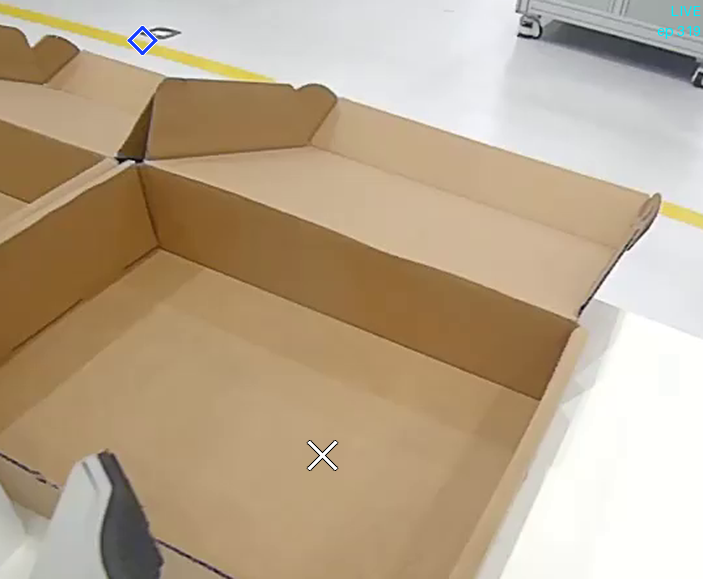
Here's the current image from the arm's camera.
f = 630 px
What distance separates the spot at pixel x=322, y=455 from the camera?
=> 356 mm
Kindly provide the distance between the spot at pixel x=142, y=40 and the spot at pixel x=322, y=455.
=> 2398 mm
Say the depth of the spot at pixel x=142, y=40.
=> 2458 mm
